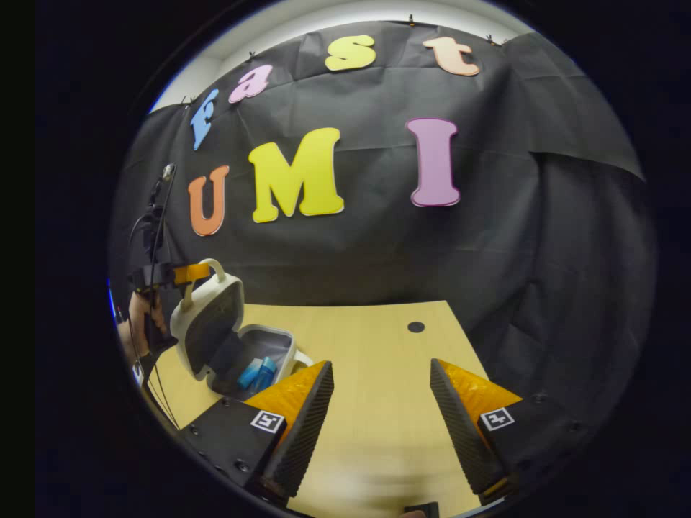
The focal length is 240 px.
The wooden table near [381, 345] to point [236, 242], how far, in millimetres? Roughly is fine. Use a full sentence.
The estimated distance from point [236, 242] to the wooden table near [381, 345] is 669 millimeters.

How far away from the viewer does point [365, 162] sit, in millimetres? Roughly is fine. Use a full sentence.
Point [365, 162] appears at a camera distance of 713 millimeters.

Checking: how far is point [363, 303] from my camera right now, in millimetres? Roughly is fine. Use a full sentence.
By my estimate, point [363, 303] is 868 millimeters from the camera.

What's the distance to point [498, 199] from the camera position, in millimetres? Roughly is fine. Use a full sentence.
Point [498, 199] lies at roughly 697 millimeters from the camera.

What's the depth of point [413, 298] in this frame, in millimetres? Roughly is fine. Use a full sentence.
The distance from the camera to point [413, 298] is 836 millimeters.

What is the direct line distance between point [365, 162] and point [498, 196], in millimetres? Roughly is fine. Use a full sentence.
The 3D distance between point [365, 162] and point [498, 196] comes to 485 millimeters.

